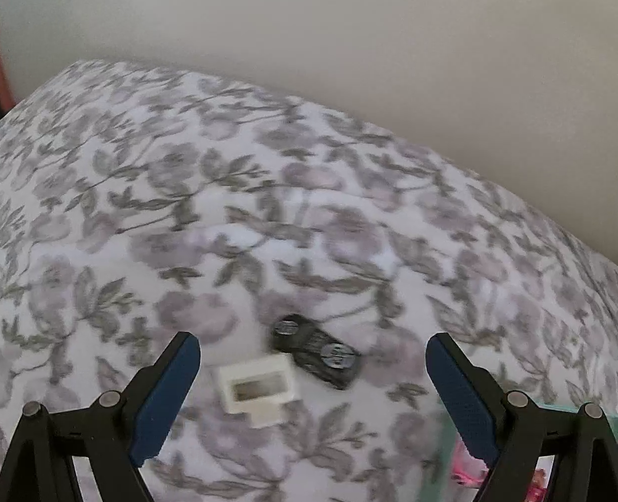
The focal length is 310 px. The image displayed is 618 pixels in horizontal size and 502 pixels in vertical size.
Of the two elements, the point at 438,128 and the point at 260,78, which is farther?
the point at 260,78

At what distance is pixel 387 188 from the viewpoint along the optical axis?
332mm

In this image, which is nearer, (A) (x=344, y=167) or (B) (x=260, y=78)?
(A) (x=344, y=167)

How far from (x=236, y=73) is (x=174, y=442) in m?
0.495

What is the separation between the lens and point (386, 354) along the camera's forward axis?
23.6 centimetres

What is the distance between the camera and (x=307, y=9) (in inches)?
12.71

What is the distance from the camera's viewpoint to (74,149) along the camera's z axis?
30.9cm

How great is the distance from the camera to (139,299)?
22.9 cm

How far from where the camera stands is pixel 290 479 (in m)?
0.177

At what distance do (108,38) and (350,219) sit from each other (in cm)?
63.0

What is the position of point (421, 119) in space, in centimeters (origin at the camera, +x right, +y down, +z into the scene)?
(15.9, -18.6, 38.5)

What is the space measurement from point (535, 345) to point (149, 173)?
46.5 centimetres

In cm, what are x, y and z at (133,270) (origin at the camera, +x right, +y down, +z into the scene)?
(-15.6, 1.7, 24.0)

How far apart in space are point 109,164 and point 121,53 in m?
0.360

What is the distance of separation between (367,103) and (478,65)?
0.170 m

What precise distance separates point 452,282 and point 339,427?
0.560 feet

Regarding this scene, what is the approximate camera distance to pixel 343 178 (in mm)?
331

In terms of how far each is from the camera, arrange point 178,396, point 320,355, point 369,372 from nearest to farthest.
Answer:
1. point 178,396
2. point 320,355
3. point 369,372

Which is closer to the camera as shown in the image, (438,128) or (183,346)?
(183,346)

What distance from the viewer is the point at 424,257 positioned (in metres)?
0.275

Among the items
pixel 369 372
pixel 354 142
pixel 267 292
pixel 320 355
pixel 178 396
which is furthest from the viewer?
pixel 354 142

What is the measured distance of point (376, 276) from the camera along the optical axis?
0.894 feet

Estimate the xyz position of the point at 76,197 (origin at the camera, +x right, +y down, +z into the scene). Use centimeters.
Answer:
(-26.6, -6.1, 27.2)
